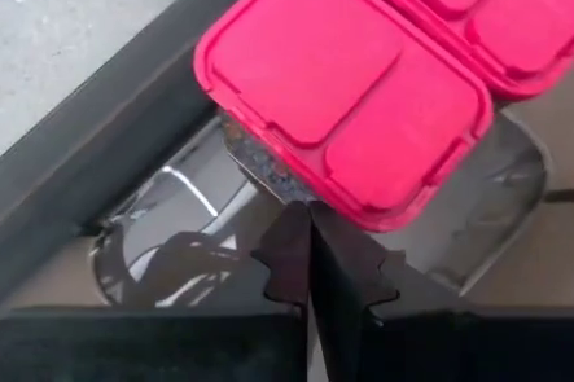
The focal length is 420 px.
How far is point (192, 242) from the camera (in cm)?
17.0
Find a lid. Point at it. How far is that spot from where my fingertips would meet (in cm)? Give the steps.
Where the fingertips would meet: pixel (302, 226), depth ~ 11.0 cm
Lid: pixel (345, 89), depth ~ 9.1 cm
Forward = object depth - fingertip depth = 9.1 - 11.0 = -1.9 cm
Right of the fingertips ~ 0.7 cm
Down from the fingertips ~ -3.3 cm
Total distance = sqrt(forward**2 + right**2 + down**2) = sqrt((-1.9)**2 + 0.7**2 + (-3.3)**2) = 3.9 cm
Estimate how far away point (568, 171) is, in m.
0.17
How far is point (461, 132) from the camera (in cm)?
9.0
